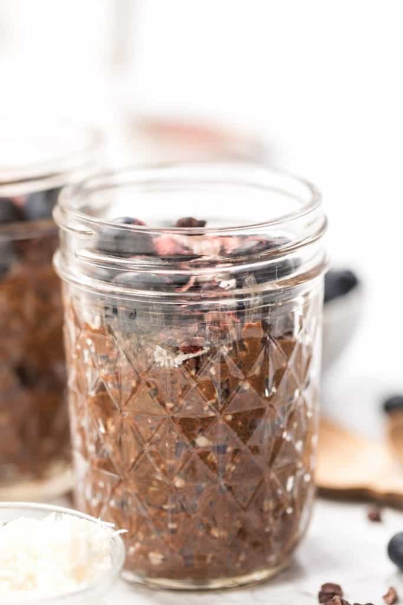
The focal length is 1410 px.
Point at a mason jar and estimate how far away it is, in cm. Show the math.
Position in the image: (193, 366)
Opposite edges: (184, 166), (205, 586)
Size in pixels = sqrt((205 - 184)**2 + (586 - 166)**2) = 421 px
Actual size ~ 11.2 cm
Depth = focal length * actual size / size in pixels = 1410 * 11.2 / 421 = 37.5 cm
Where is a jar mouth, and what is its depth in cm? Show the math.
Position in the image: (196, 240)
Opposite edges: (61, 232), (324, 227)
Size in pixels = sqrt((324 - 61)**2 + (232 - 227)**2) = 263 px
Actual size ~ 7.0 cm
Depth = focal length * actual size / size in pixels = 1410 * 7.0 / 263 = 37.5 cm
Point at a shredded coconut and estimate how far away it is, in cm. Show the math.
Position in the image: (173, 359)
Opposite edges: (154, 358), (207, 350)
Size in pixels = sqrt((207 - 154)**2 + (358 - 350)**2) = 54 px
Actual size ~ 1.4 cm
Depth = focal length * actual size / size in pixels = 1410 * 1.4 / 54 = 36.6 cm
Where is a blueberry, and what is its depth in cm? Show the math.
Position in the image: (124, 240)
Opposite edges: (97, 237), (152, 243)
Size in pixels = sqrt((152 - 97)**2 + (243 - 237)**2) = 55 px
Actual size ~ 1.4 cm
Depth = focal length * actual size / size in pixels = 1410 * 1.4 / 55 = 35.9 cm
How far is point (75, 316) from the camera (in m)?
0.385
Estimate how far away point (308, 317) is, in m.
0.382
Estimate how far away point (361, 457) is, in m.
0.453
